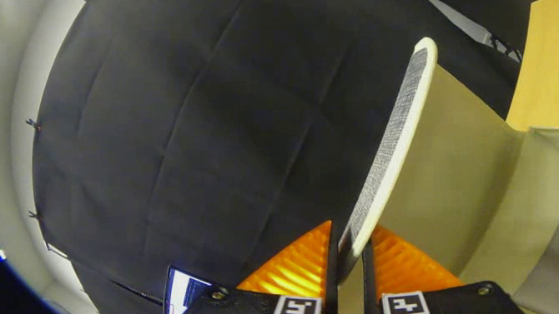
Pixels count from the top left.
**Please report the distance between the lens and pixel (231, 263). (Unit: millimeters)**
It's 927 mm away.

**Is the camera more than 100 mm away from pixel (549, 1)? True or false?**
True

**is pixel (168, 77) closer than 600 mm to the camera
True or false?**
False

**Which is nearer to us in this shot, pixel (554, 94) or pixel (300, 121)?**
It looks like pixel (554, 94) is nearer.

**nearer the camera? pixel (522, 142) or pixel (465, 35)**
Pixel (522, 142), I think.

